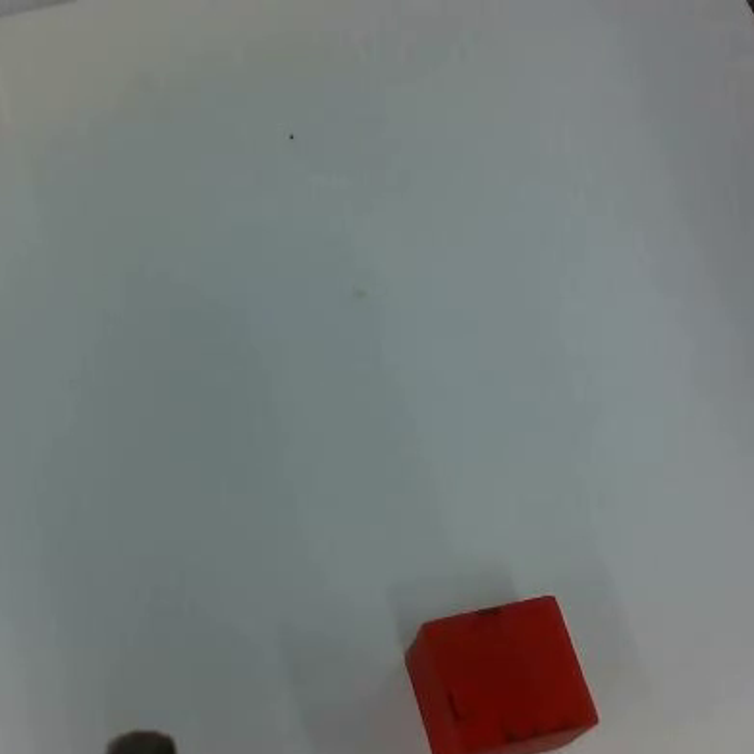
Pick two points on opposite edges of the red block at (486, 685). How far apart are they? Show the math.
True size ≈ 6.1 cm
Edges: (419, 705), (576, 660)
Size in pixels = √((576 - 419)² + (705 - 660)²) = 163 px
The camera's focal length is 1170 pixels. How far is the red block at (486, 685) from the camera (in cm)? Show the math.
Distance = focal length · true size / size in pixels = 1170 · 6.1 / 163 = 43.8 cm
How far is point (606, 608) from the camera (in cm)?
47.6
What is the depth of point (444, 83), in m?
0.582
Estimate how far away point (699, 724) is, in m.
0.457
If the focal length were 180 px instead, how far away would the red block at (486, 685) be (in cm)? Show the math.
Distance = focal length · true size / size in pixels = 180 · 6.1 / 163 = 6.7 cm
